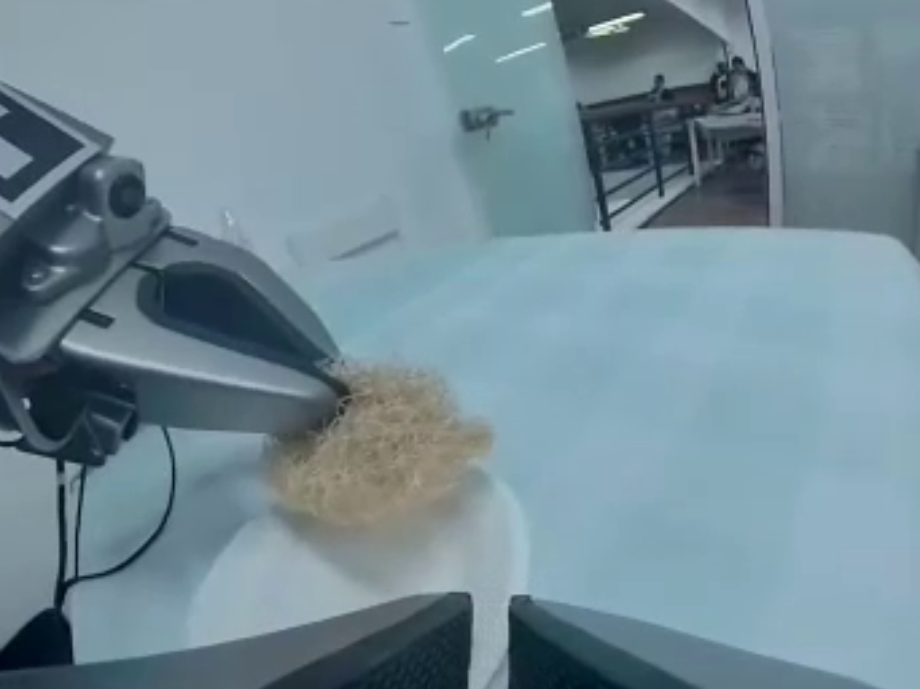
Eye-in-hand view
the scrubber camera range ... 5 in
